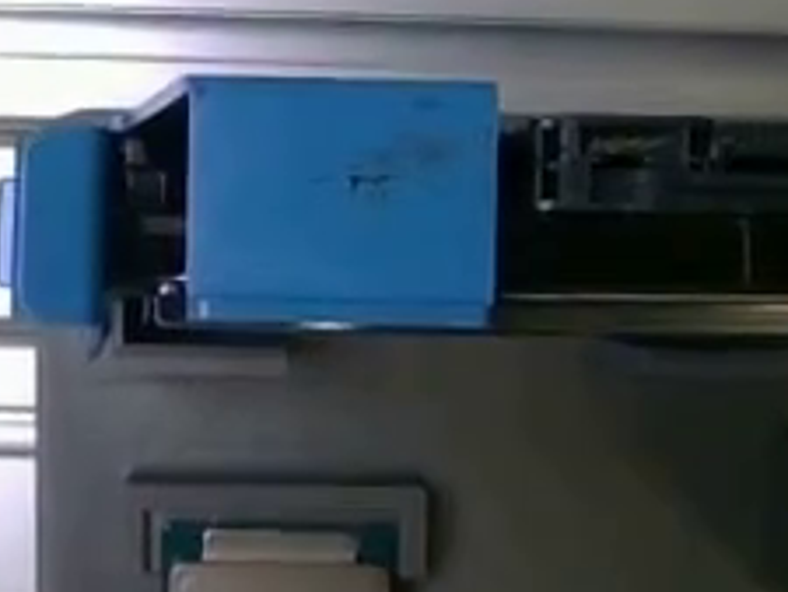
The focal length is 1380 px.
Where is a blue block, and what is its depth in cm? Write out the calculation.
Pixel: (337, 197)
Edge pixels: (188, 200), (496, 206)
Apparent span = √((496 − 188)² + (206 − 200)²) = 308 px
True span ≈ 2.5 cm
Depth = focal length × true span ÷ apparent span = 1380 × 2.5 ÷ 308 = 11.2 cm
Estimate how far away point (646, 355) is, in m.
0.26
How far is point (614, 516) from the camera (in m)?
0.27
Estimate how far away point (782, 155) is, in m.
0.12
